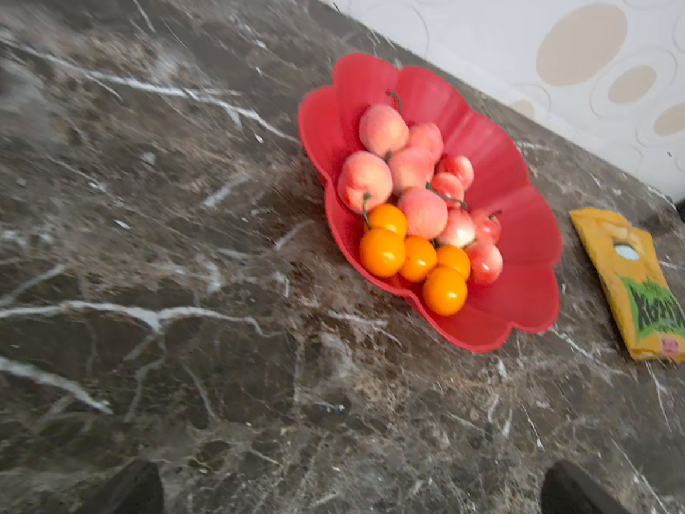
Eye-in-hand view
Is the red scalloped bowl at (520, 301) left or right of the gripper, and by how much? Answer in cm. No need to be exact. right: 14
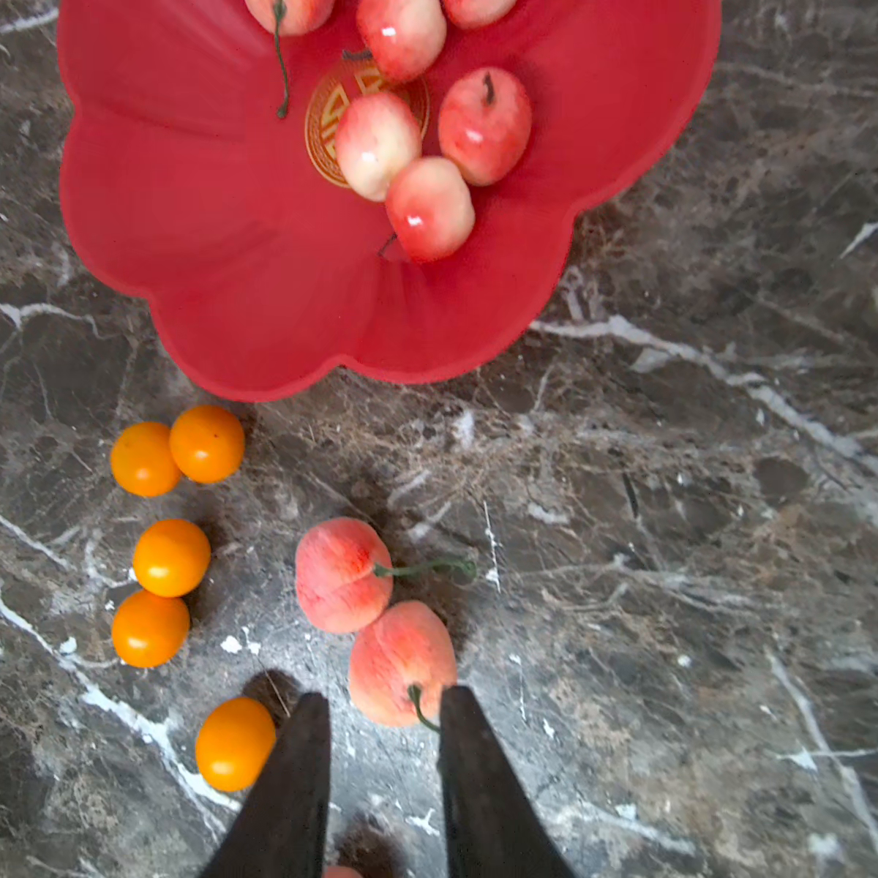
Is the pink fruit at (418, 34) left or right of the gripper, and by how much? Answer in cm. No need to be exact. right: 1
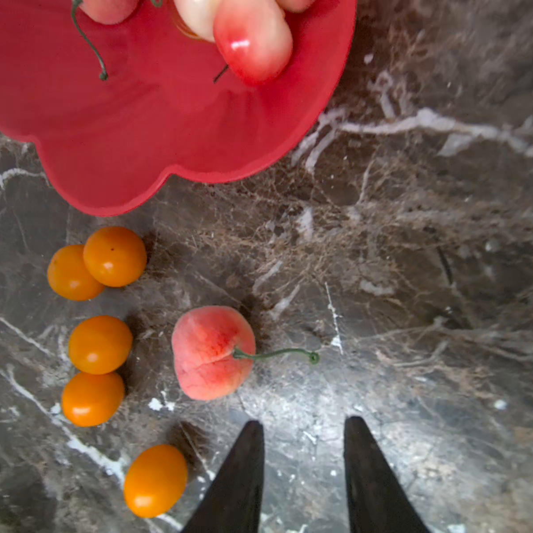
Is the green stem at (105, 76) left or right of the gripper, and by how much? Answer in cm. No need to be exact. left: 12
